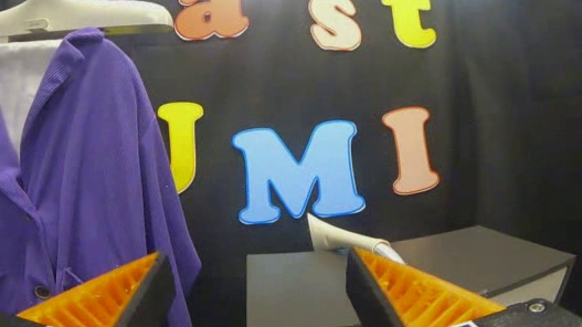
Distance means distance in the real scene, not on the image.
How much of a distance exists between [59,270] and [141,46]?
813 mm

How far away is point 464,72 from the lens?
106.7 cm

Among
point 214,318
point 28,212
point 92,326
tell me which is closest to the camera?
point 92,326

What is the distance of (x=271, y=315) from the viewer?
1.431 feet

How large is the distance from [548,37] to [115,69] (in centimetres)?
103.3

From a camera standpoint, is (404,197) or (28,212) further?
(404,197)

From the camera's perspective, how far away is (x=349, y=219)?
3.322 ft

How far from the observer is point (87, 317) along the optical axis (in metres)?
0.091

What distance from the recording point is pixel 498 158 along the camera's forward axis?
990 millimetres

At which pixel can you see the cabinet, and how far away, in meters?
(303, 297), 0.485 meters

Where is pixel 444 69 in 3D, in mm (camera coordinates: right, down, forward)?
(511, -333, 1077)

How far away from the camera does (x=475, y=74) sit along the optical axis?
3.420ft

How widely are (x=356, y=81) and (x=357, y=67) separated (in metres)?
0.048

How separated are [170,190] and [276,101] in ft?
1.997

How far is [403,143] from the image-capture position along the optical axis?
1048 millimetres

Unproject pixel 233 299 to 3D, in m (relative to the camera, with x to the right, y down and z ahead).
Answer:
(-0.150, 0.449, 0.953)

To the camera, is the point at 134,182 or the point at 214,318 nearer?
the point at 134,182

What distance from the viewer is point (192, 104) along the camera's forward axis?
956mm
